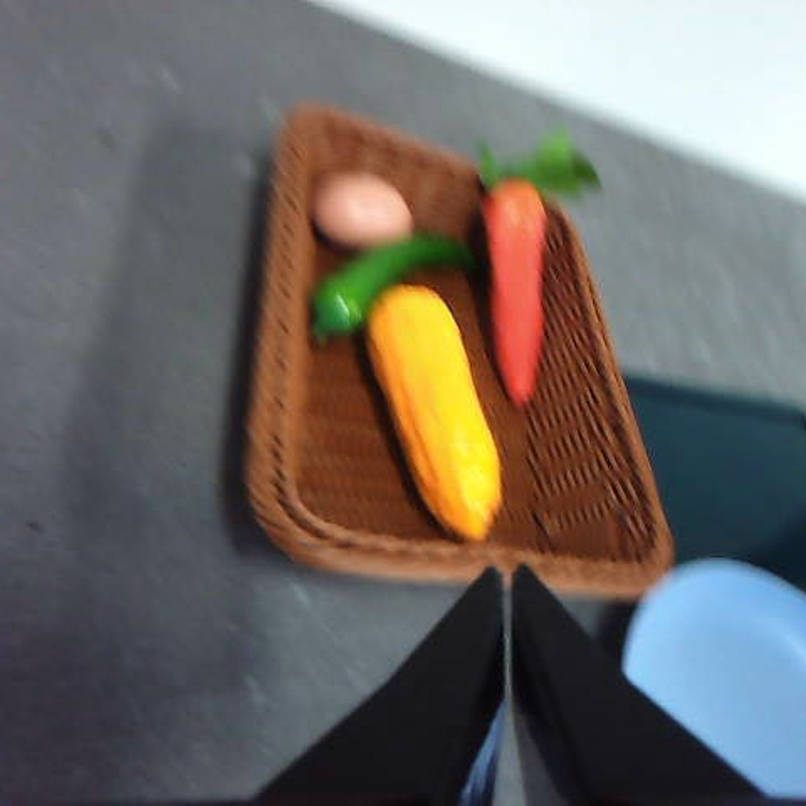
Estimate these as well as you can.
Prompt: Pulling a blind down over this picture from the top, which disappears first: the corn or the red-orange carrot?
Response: the red-orange carrot

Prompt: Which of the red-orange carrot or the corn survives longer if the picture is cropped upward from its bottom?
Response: the red-orange carrot

